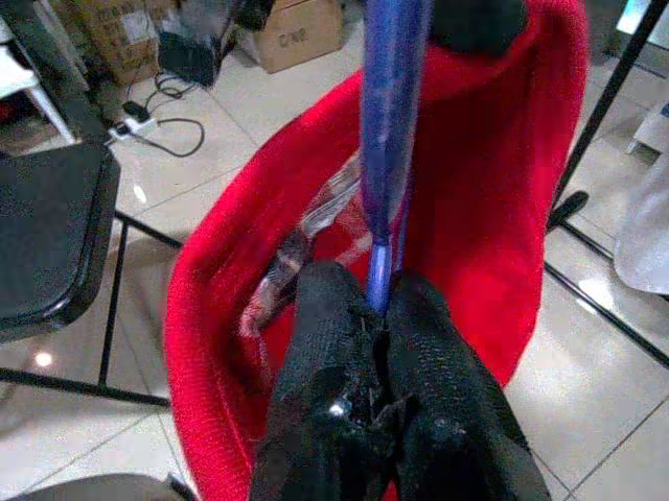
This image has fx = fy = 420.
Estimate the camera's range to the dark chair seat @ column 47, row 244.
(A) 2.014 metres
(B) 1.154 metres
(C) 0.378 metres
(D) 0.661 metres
D

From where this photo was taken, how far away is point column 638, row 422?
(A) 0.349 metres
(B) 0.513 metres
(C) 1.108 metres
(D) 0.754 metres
D

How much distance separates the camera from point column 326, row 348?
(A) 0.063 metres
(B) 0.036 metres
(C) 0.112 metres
A

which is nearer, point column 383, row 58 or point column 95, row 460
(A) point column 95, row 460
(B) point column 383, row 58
B

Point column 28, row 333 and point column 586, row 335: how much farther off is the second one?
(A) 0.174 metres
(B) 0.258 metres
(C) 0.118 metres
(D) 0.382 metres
B

